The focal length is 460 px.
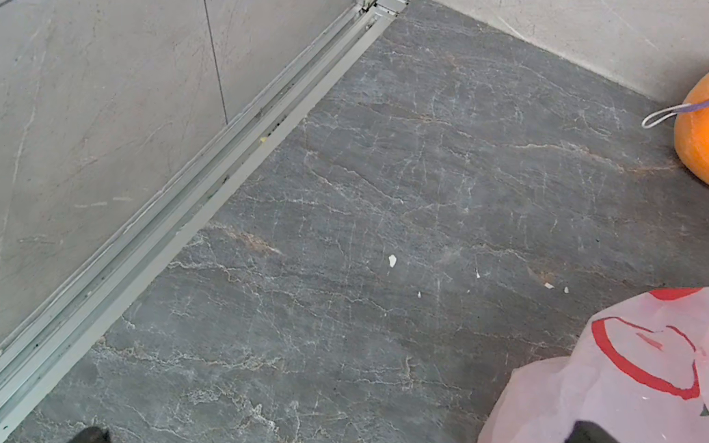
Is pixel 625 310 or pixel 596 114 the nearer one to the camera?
pixel 625 310

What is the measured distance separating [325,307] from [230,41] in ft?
0.859

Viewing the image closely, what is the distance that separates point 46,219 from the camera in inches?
13.89

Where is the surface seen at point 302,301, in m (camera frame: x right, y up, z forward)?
(-0.042, -0.058, 0.365)

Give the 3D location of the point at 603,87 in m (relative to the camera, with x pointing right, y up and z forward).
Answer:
(0.278, 0.142, 0.521)

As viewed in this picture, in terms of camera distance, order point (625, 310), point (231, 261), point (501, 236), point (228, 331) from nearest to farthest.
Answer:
point (625, 310) → point (228, 331) → point (231, 261) → point (501, 236)

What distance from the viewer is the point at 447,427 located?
32.8cm

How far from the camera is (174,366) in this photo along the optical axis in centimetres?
33.2

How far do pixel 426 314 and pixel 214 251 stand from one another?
0.180 meters

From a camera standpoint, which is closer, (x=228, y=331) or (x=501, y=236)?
(x=228, y=331)

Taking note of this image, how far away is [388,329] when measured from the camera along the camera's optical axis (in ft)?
1.178

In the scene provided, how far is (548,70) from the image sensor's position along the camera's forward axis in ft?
1.737

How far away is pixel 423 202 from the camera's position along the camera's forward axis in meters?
0.423

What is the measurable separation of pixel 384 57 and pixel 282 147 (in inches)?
6.66

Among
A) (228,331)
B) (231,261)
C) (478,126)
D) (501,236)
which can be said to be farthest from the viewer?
(478,126)

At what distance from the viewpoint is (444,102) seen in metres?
0.490

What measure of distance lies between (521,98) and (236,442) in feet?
1.369

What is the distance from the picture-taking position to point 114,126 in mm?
366

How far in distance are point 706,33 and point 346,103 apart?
0.375 m

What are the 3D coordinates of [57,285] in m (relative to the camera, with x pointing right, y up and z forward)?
(-0.262, -0.052, 0.397)

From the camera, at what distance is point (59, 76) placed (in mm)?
304

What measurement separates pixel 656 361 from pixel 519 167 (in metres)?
0.222
